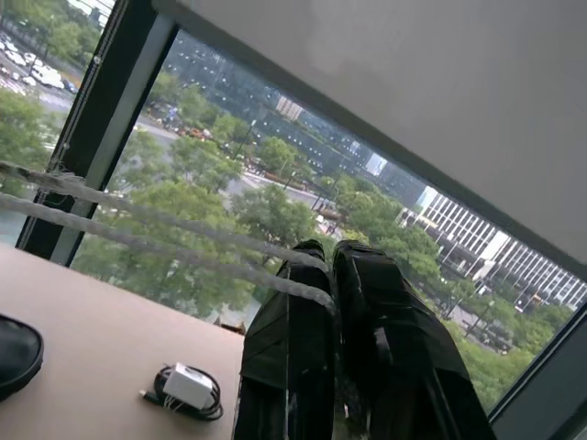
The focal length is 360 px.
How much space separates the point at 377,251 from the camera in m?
0.085

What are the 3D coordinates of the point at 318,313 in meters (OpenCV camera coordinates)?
(0.005, 0.017, 0.065)

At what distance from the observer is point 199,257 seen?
7.2 centimetres

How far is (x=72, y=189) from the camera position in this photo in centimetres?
8.8

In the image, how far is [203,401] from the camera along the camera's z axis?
1.364ft

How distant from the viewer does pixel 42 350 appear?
374 mm

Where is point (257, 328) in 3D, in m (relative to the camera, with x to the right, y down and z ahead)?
(-0.006, 0.020, 0.067)

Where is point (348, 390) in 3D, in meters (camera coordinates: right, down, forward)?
(0.011, 0.031, 0.067)

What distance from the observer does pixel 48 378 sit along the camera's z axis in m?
0.363

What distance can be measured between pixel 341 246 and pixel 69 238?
804mm

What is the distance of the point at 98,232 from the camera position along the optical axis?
3.32 inches

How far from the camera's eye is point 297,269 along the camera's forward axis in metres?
0.076

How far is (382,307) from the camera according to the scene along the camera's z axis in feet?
0.209

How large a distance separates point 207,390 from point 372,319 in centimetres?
41.8
